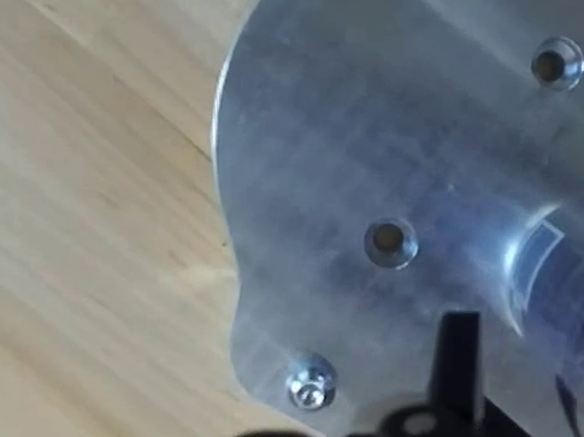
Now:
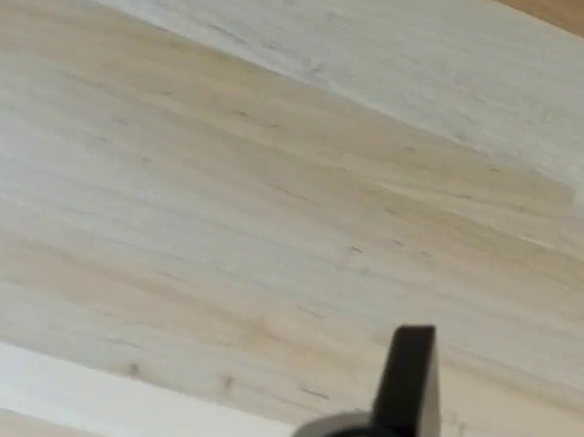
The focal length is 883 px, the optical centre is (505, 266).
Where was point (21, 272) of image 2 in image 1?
out of view
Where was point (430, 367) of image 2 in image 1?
on the gripper
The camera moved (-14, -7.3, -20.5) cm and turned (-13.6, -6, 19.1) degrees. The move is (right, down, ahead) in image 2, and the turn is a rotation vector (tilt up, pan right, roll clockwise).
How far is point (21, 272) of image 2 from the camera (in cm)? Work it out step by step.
In image 1: out of view, so can't triangulate
Depth ≈ 41.2 cm
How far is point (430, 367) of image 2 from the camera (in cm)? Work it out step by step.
In image 1: it moves with the camera, so can't triangulate
Depth ≈ 14.3 cm
